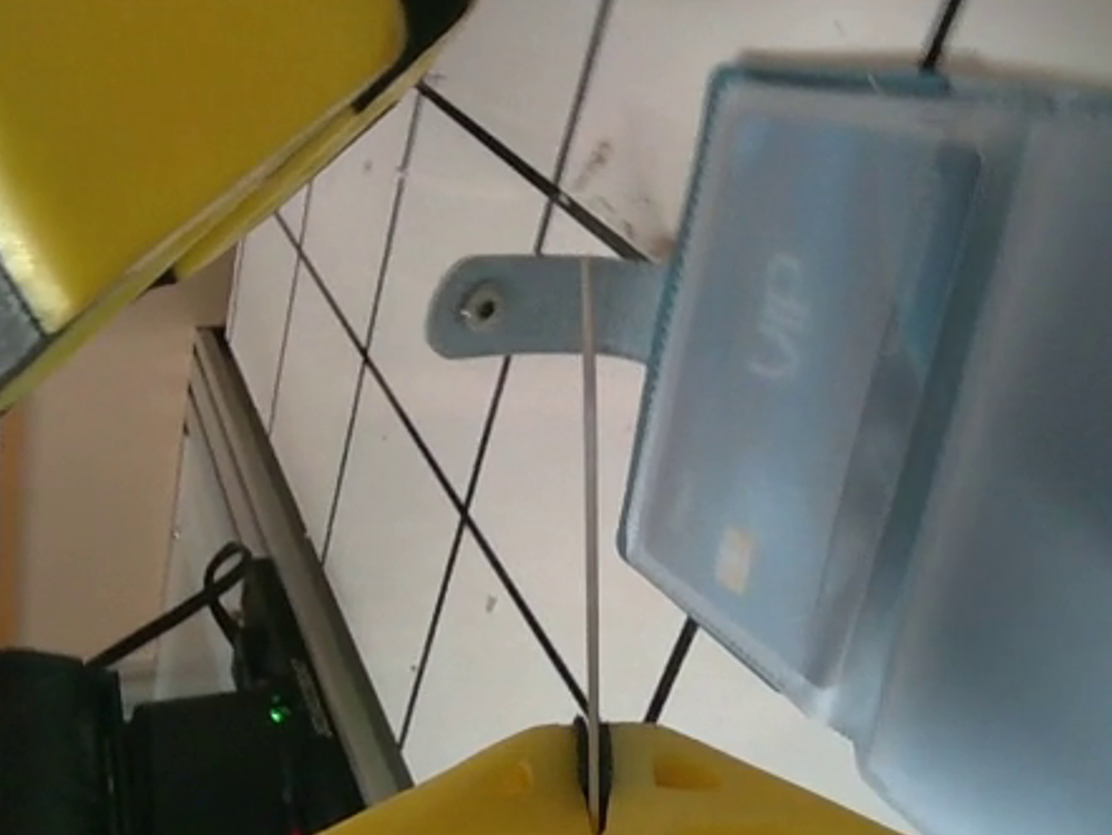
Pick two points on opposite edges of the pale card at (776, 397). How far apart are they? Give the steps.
True size: about 10.1 cm
Edge pixels: (716, 634), (859, 73)
Size in the image = sqrt((859 - 716)^2 + (634 - 73)^2) = 579 px
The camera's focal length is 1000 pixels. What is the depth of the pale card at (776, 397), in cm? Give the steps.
Distance from the camera = focal length * true size / size in the image = 1000 * 10.1 / 579 = 17.4 cm
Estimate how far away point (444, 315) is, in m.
0.19
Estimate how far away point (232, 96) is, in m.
0.08
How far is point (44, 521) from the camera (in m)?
0.65
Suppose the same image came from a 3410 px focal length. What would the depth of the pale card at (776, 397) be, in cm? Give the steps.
Distance from the camera = focal length * true size / size in the image = 3410 * 10.1 / 579 = 59.5 cm
